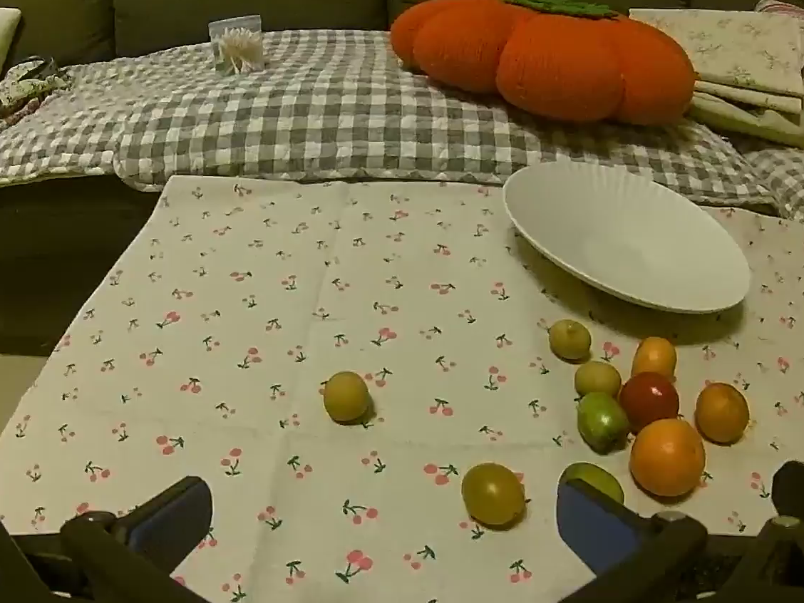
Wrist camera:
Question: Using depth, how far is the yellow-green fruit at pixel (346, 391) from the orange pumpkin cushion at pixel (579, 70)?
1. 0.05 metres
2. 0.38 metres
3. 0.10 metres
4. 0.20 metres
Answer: 2.

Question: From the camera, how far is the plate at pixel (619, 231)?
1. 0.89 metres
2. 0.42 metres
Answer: 2.

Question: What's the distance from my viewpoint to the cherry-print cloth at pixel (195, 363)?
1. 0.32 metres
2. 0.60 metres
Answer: 1.

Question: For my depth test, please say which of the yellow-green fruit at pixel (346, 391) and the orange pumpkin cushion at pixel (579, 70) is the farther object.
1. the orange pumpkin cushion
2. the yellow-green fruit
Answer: 1.

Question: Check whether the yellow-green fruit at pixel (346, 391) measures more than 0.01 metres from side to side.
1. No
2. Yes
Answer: 2.

